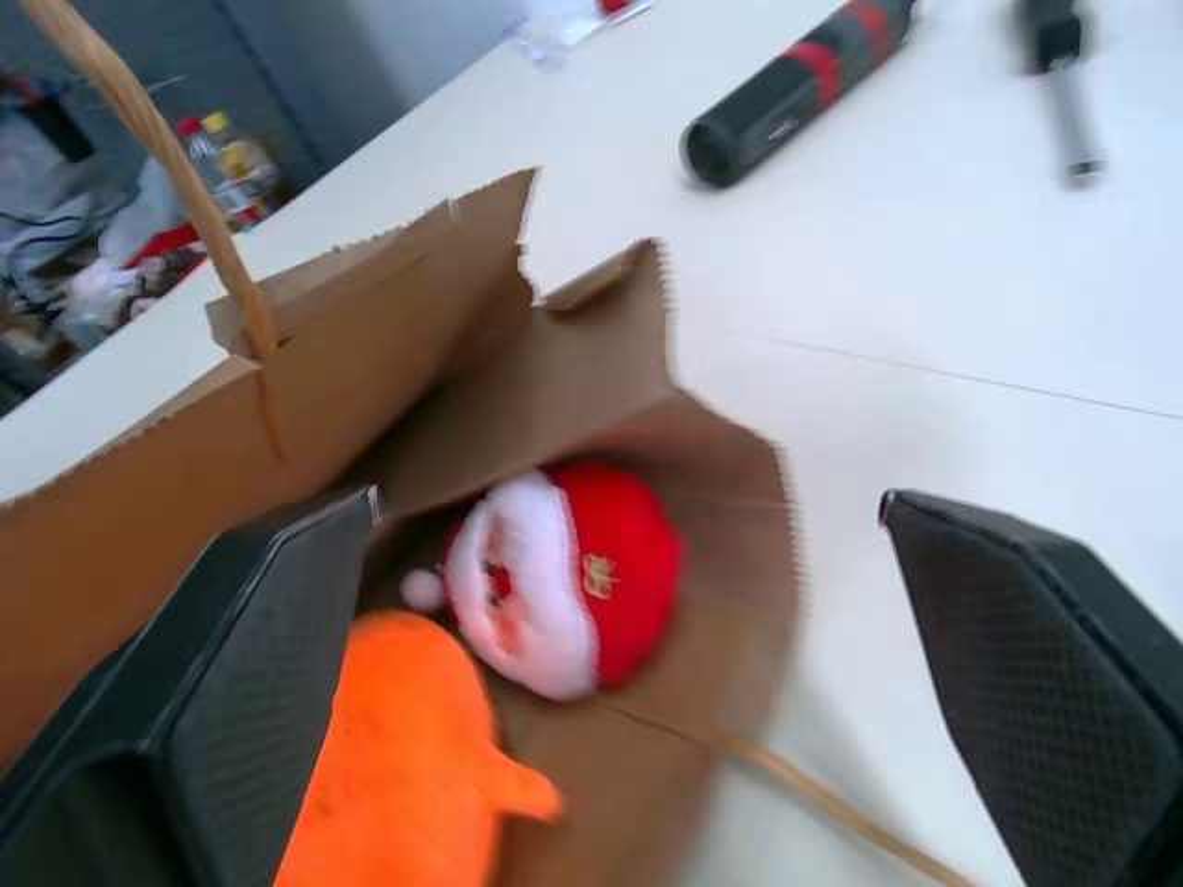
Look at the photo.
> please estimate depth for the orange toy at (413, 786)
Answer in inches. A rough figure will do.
Depth: 6 inches.
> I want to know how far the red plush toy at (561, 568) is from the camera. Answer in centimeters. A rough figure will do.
It's about 19 centimeters away.
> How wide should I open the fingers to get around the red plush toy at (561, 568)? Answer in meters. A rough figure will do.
0.06 meters, roughly.
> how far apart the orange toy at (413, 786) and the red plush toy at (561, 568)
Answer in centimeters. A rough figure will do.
Estimated: 6 centimeters.
